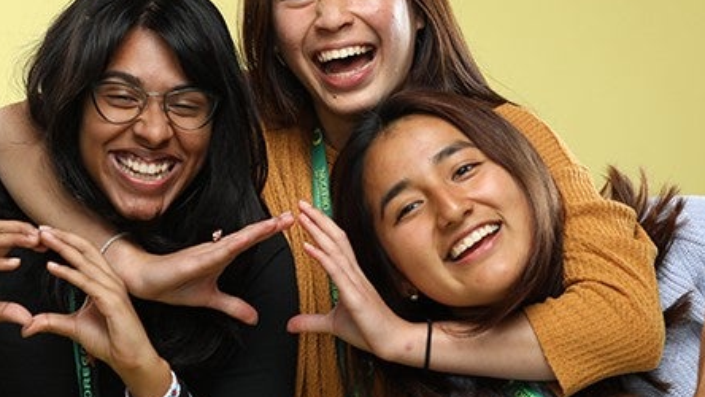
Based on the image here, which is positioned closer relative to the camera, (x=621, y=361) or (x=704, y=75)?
(x=621, y=361)

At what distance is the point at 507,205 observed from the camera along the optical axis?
2046 mm

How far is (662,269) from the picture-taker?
2.15 meters

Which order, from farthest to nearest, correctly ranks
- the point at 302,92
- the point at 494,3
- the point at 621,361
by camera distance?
1. the point at 494,3
2. the point at 302,92
3. the point at 621,361

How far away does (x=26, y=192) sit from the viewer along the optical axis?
2.05 metres

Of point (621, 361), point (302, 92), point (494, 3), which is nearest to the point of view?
point (621, 361)

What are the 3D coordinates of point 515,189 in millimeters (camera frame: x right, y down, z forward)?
(181, -10, 2062)

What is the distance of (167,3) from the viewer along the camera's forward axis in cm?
205

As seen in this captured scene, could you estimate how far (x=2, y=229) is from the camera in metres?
1.87

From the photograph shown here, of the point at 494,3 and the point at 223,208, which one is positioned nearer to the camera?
the point at 223,208

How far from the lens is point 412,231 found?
6.76ft

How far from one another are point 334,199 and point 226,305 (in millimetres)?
239

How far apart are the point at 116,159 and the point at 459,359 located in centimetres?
44

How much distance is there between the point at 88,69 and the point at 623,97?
83.2 inches

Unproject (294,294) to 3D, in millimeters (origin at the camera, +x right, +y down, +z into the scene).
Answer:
(-67, 111, 2137)

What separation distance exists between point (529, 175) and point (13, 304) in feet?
1.93

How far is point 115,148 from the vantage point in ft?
6.67

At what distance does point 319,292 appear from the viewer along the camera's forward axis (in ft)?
7.17

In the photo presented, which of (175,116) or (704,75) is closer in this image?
(175,116)

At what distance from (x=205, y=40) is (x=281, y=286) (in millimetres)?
297

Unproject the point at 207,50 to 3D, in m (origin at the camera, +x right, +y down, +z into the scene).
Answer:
(-0.16, -0.16, 2.04)

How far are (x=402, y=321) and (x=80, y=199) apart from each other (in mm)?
385

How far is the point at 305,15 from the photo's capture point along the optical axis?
7.40 feet
